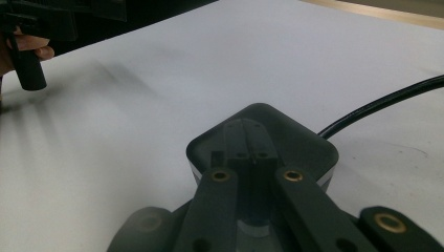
| the cube near (x=293, y=138) z distance from camera | 11.7 cm. |
| pixel (x=272, y=133) to the cube near (x=293, y=138) dist | 1.1 cm. |
| pixel (x=164, y=106) distance from lens | 24.6 cm. |
